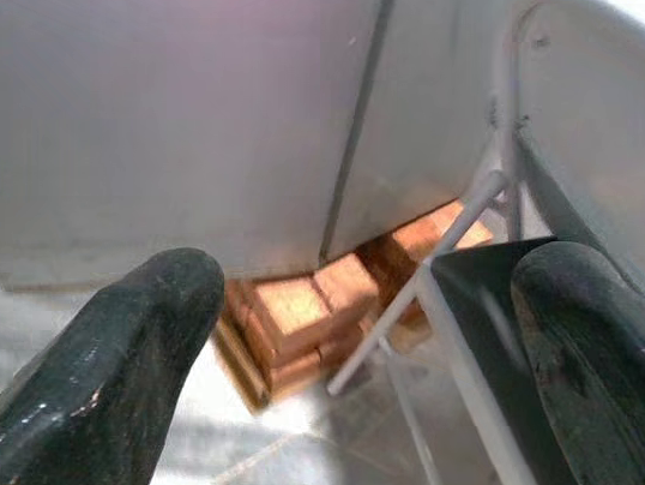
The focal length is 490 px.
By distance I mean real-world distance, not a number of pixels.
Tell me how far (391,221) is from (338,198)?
0.200m

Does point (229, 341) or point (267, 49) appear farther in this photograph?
point (229, 341)

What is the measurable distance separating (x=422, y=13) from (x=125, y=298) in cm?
55.7

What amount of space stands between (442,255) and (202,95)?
33.2 centimetres

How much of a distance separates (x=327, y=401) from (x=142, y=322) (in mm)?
869

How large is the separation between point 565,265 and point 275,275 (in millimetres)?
702

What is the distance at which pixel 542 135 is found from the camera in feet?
1.420

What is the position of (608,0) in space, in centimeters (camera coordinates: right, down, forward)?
(16.8, -14.2, 28.5)

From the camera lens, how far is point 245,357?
866 millimetres

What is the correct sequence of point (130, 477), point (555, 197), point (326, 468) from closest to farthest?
point (130, 477) < point (555, 197) < point (326, 468)

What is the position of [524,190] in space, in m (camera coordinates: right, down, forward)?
(0.246, -0.064, 0.589)

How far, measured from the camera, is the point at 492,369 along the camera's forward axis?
489 millimetres

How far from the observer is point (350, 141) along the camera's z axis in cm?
62.4

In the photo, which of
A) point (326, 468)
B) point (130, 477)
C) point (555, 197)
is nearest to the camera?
point (130, 477)

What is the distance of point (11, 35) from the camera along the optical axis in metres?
0.387

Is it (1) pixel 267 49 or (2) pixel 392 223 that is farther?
(2) pixel 392 223

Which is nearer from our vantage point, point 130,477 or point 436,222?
point 130,477

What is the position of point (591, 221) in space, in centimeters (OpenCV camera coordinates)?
(22.2, -1.7, 39.8)

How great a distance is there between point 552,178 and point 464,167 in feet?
1.541

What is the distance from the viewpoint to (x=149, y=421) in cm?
7.0

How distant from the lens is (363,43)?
52.2 cm

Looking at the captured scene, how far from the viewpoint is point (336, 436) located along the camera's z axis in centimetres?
84.9

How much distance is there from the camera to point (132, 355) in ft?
0.208
